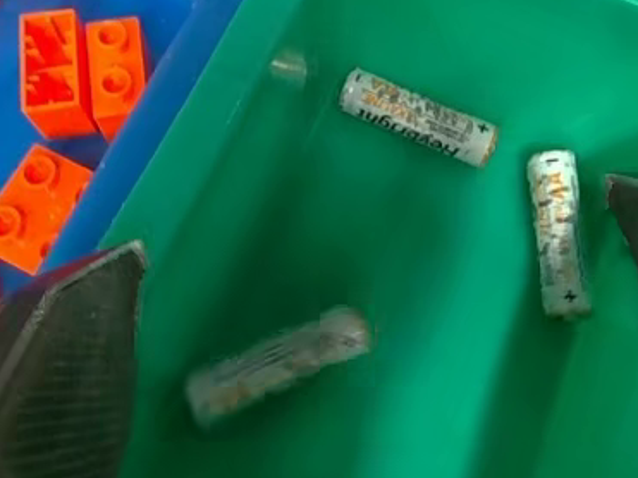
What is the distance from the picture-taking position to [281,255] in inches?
7.94

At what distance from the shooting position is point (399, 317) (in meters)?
0.202

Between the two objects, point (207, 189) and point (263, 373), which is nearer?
point (207, 189)

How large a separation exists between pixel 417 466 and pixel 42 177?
135 mm

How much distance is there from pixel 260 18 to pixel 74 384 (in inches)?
3.42

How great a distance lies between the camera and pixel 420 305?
204mm

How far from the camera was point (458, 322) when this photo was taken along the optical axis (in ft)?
0.669

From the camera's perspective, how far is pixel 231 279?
18.9cm

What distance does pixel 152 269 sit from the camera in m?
0.119

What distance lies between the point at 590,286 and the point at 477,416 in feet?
0.165

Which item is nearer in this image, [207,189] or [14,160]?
[207,189]

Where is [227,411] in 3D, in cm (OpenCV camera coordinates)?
(-2.5, 4.6, 18.6)

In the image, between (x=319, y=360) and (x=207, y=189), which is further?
(x=319, y=360)

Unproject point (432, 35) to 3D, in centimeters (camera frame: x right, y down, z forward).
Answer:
(3.0, -5.5, 18.0)

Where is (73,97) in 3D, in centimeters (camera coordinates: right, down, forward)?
(-7.2, -4.2, 19.6)

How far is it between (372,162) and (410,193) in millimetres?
15

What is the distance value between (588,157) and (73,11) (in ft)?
0.532

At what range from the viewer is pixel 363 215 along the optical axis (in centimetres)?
20.8

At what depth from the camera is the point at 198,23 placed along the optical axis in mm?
149

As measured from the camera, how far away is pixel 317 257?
0.203 meters
